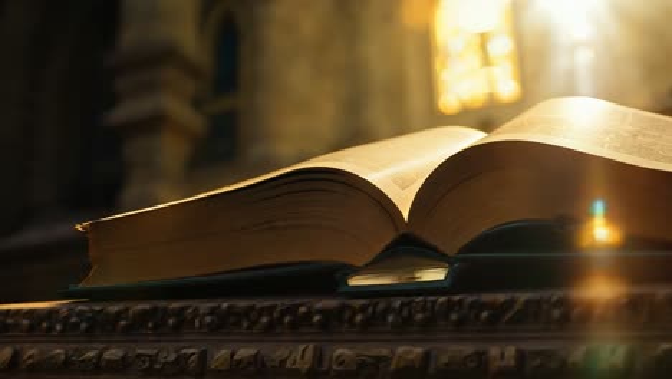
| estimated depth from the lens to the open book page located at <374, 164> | 36.4 cm |
